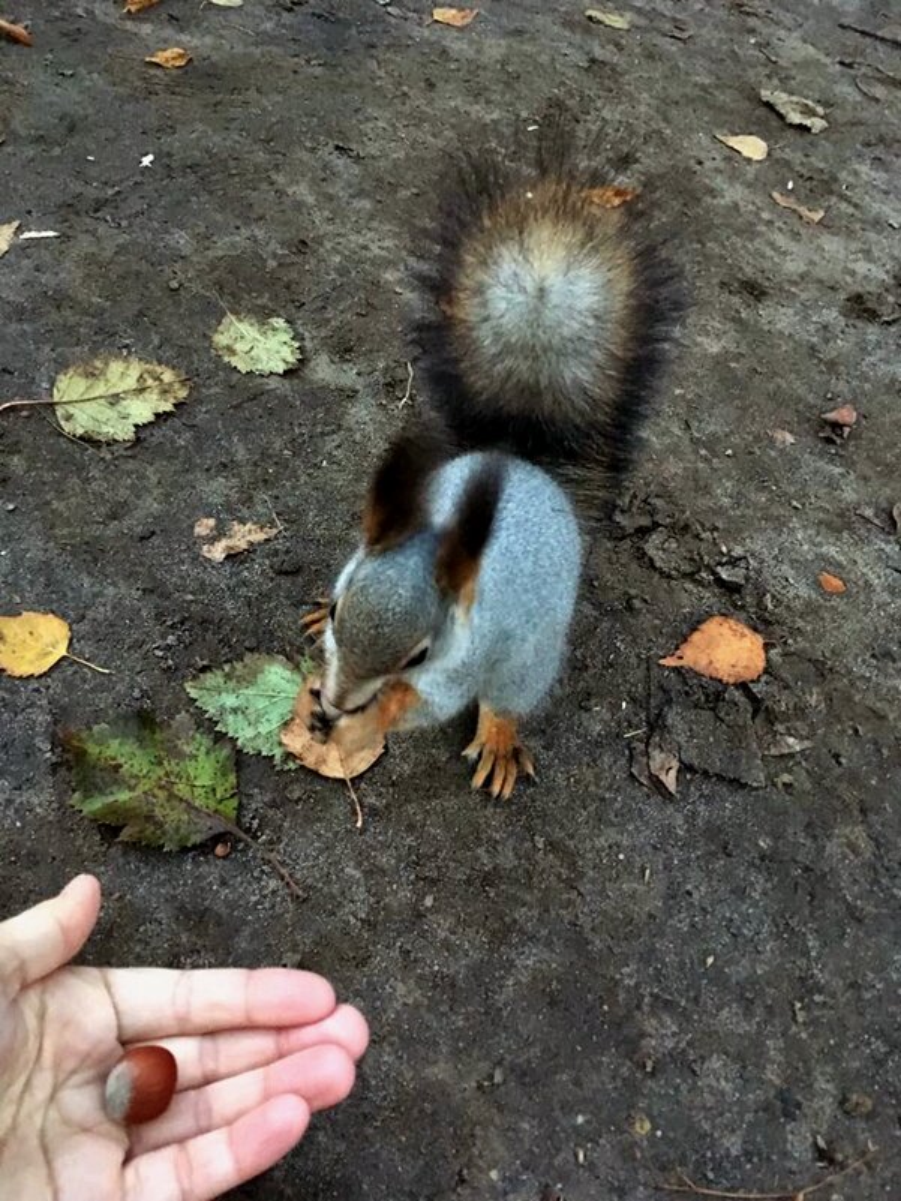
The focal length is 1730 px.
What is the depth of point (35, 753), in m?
0.607
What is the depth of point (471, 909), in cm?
59.5
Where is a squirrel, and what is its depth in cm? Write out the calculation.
Position in the image: (498, 450)
Endpoints: (414, 726), (564, 114)
Apparent size = √((564 - 414)² + (726 - 114)²) = 630 px
Real size ≈ 22.0 cm
Depth = focal length · real size / apparent size = 1730 · 22.0 / 630 = 60.4 cm
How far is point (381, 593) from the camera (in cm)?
53.2
